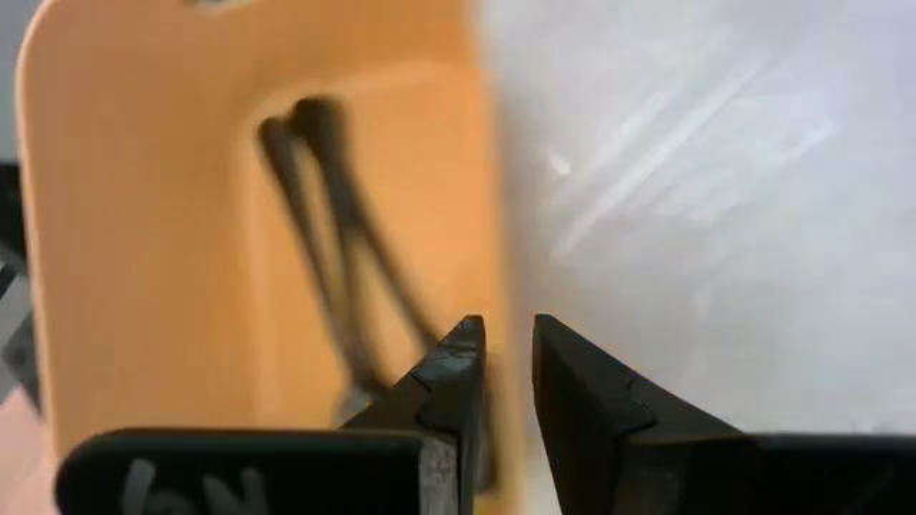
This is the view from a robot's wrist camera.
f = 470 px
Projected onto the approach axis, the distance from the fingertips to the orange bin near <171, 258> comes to 7.3cm.
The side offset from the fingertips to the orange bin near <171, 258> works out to 12.4cm to the left.
